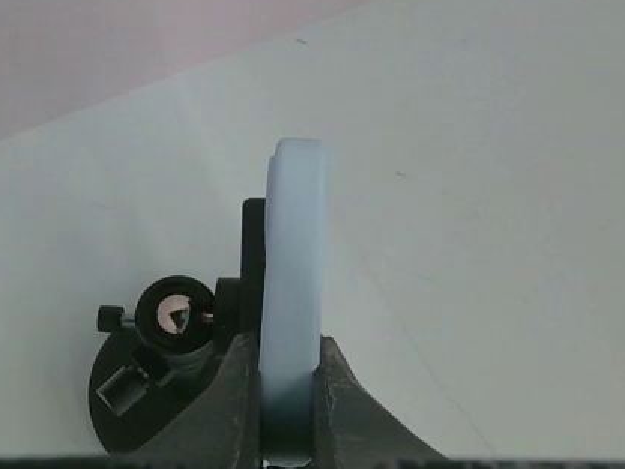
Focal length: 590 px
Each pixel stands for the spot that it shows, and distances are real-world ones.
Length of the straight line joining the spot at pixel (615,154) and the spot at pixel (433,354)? ~20.2 cm
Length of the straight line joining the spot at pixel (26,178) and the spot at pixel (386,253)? ~25.4 cm
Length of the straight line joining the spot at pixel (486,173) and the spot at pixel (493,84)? ~7.5 cm
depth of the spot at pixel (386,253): ~39.3 cm
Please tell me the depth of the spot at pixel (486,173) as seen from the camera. ~41.8 cm
